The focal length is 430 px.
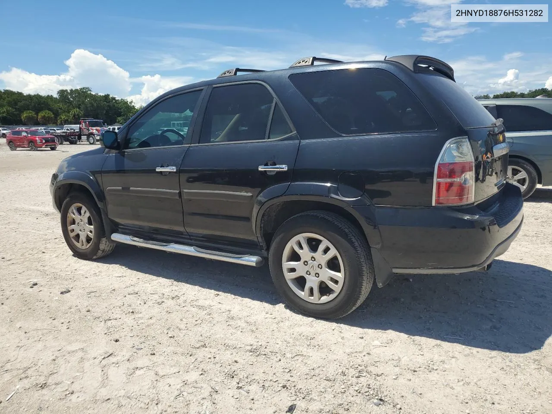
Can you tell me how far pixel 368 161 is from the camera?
9.63ft

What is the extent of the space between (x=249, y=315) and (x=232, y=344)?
1.54 ft

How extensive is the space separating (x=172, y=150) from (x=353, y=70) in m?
1.83

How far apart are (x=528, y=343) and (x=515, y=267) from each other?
5.26ft

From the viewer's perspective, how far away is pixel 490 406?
2268 millimetres

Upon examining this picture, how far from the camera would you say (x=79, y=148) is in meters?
32.6

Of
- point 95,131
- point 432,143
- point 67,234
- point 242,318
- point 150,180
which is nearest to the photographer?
point 432,143

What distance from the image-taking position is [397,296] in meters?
3.68

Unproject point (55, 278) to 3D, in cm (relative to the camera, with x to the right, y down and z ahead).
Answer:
(-223, 72, 438)

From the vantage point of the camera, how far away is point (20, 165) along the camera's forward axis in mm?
18719

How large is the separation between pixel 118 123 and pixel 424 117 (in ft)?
275

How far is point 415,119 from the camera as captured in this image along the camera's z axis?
9.50 ft

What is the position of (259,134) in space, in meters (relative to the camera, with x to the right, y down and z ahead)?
(-0.14, -0.59, 3.54)

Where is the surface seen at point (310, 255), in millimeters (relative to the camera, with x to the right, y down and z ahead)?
(260, 360, 3230)

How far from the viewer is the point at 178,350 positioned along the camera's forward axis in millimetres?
2914

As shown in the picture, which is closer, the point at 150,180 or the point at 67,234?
the point at 150,180

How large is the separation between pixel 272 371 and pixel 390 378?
71 cm

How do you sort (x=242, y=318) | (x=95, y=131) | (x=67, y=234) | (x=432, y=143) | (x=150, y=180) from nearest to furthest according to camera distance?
(x=432, y=143) < (x=242, y=318) < (x=150, y=180) < (x=67, y=234) < (x=95, y=131)

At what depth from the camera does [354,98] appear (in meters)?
3.14

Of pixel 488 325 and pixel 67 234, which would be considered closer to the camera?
pixel 488 325

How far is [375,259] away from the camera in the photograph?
3.04m

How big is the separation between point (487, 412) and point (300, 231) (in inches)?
63.5

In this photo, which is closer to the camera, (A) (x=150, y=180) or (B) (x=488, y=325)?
(B) (x=488, y=325)
